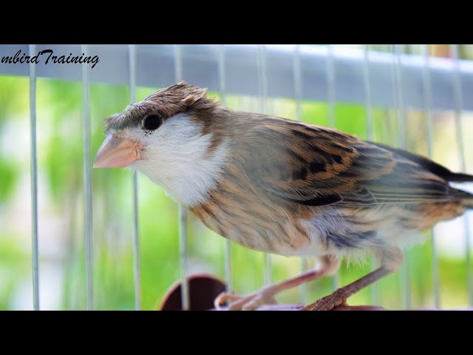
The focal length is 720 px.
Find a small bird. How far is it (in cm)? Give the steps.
Location: (283, 186)
Edges: (106, 132), (457, 215)
Span in pixels = √((457 - 106)² + (215 - 132)²) = 361 px
True span ≈ 10.5 cm
Depth = focal length × true span / span in pixels = 720 × 10.5 / 361 = 20.9 cm
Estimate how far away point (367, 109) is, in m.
0.239
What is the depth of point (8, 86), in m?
0.203
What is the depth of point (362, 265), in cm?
22.0
